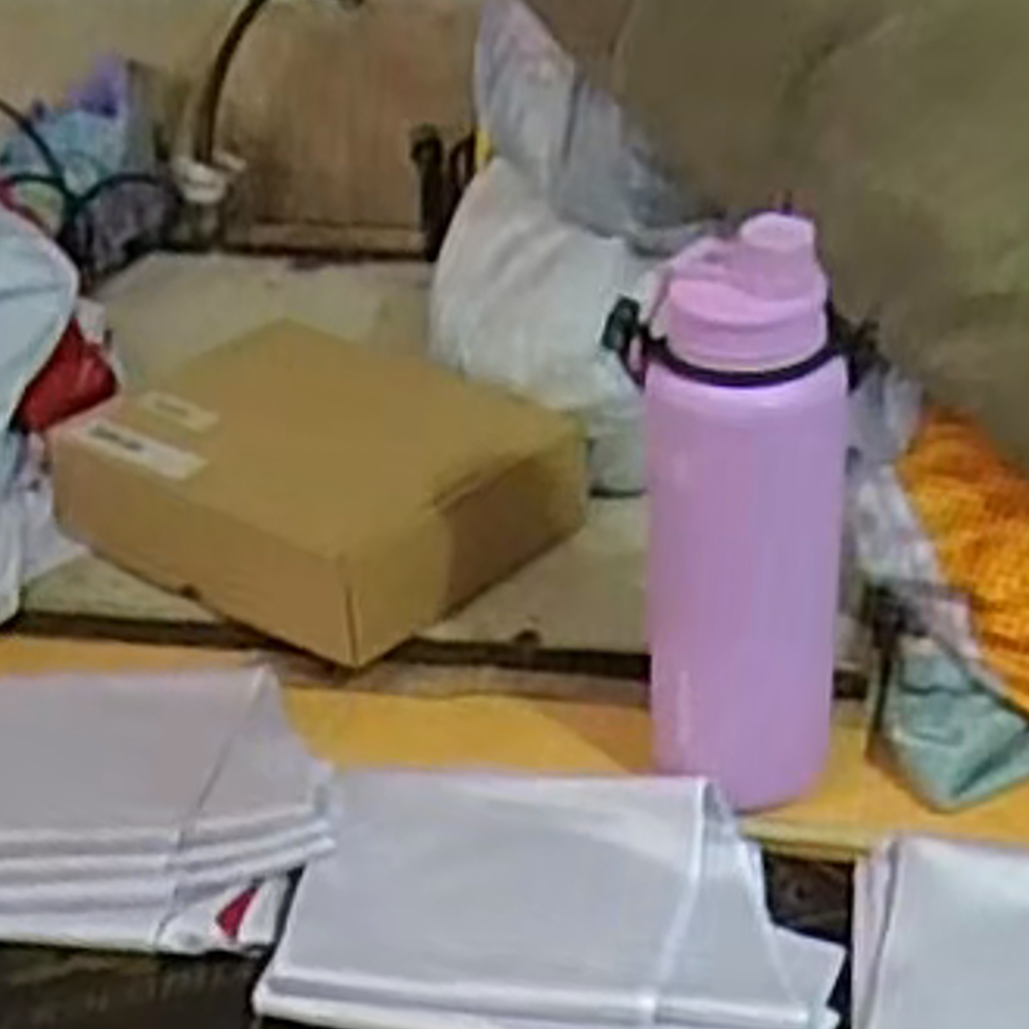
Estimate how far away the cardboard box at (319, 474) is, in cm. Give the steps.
Edge pixels: (89, 411), (510, 579)
Actual span ≈ 27.9 cm
Span in pixels = √((510 - 89)² + (579 - 411)²) = 453 px
Focal length ≈ 1890 px
Distance = focal length × actual span / span in pixels = 1890 × 27.9 / 453 = 116.4 cm
